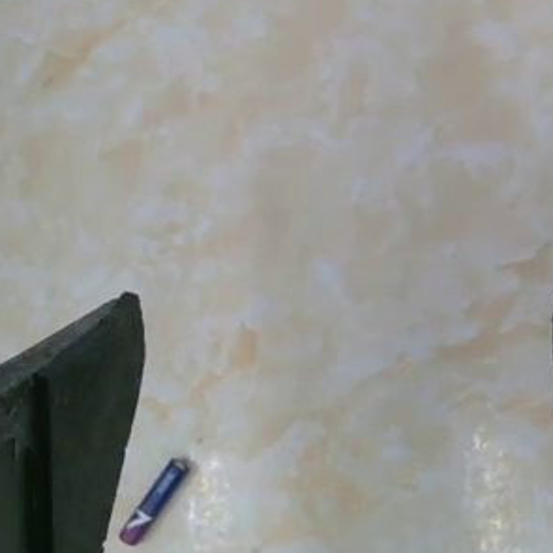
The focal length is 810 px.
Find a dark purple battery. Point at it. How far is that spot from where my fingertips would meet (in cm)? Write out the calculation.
Where the fingertips would meet: at (346, 316), depth ≈ 14.9 cm
Dark purple battery: at (177, 471), depth ≈ 37.5 cm
Ahead = object depth - fingertip depth = 37.5 - 14.9 = 22.6 cm
Right of the fingertips ≈ -8.4 cm
Down from the fingertips ≈ 10.3 cm
Total distance = √(ahead² + right² + down²) = √(22.6² + (-8.4)² + 10.3²) = 26.2 cm
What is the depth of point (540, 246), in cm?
35.1
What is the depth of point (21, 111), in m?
0.467
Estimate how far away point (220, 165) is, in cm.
41.4
